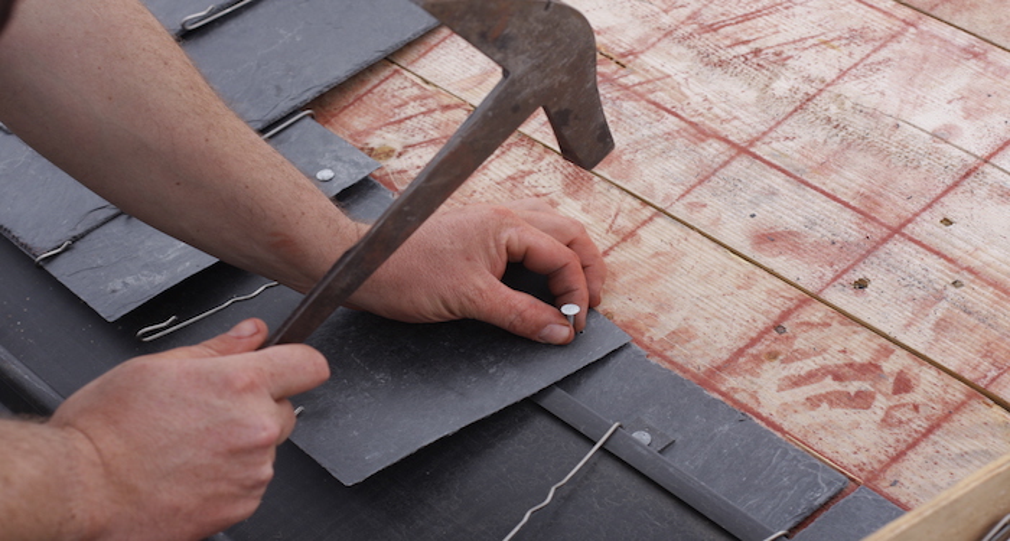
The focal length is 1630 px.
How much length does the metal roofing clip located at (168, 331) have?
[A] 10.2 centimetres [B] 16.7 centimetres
A
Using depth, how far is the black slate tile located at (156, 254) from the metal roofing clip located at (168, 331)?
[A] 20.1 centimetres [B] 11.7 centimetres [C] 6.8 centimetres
C
